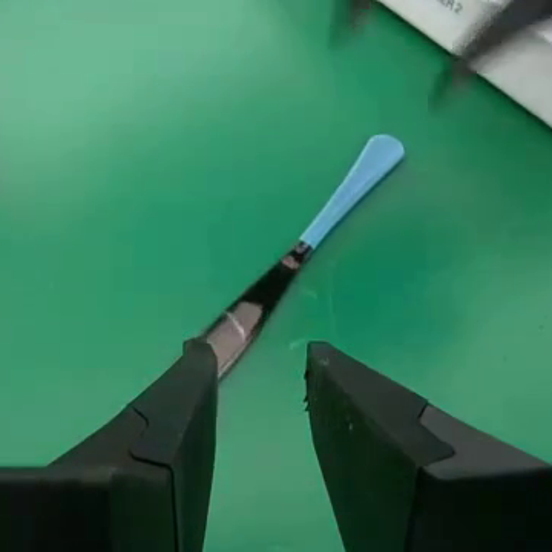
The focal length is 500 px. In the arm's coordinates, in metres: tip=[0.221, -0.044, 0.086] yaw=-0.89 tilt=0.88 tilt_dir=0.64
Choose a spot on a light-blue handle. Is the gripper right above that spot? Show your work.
Light-blue handle: at (382, 154)
Spot straight below the gripper: (223, 461)
Offset right in the picture ≈ 0.096 m
Offset up in the picture ≈ 0.174 m
Picture right, in the arm's axes = (cos(yaw), sin(yaw)) = (cos(-0.89), sin(-0.89)) = (0.629, -0.777)
Picture up, in the arm's axes = (-sin(yaw), cos(yaw)) = (0.777, 0.629)
Move = offset right × picture right + offset up × picture up = 0.096 × (0.629, -0.777) + 0.174 × (0.777, 0.629) = (0.196, 0.035) m
Goal = tip + move = (0.221, -0.044) + (0.196, 0.035) = (0.417, -0.009) m
Length of the move = √(0.196² + 0.035²) = 0.199 m
Lined up (within 0.02 m)? 0.199 ≥ 0.02, so no
